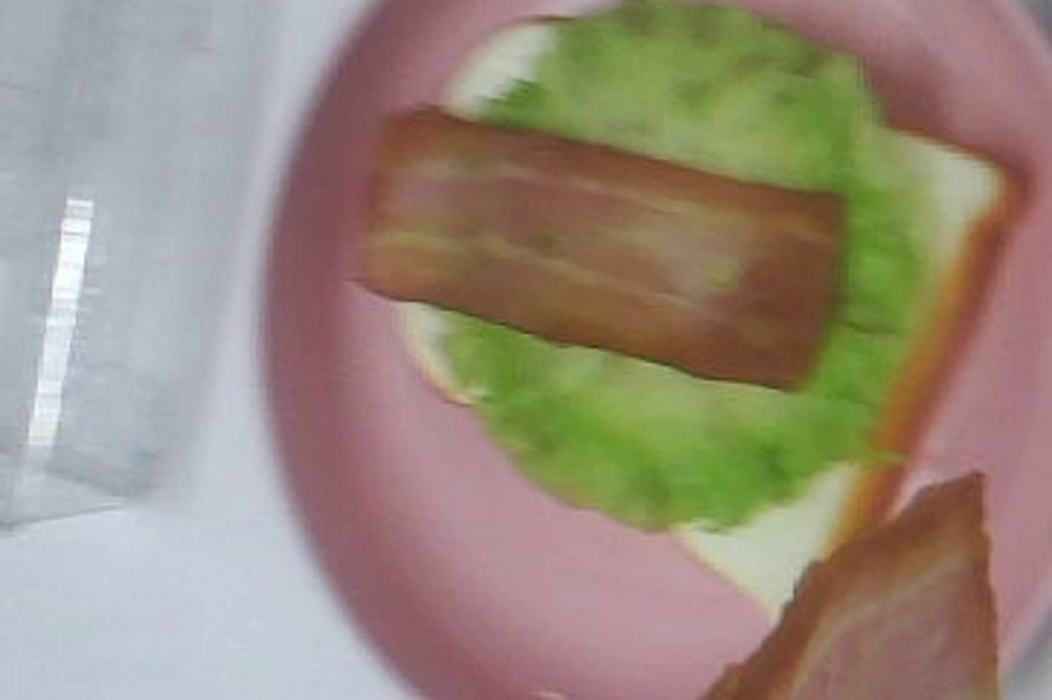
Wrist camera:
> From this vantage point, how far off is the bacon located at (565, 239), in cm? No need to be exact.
about 32 centimeters
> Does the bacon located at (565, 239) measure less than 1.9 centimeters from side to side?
nope
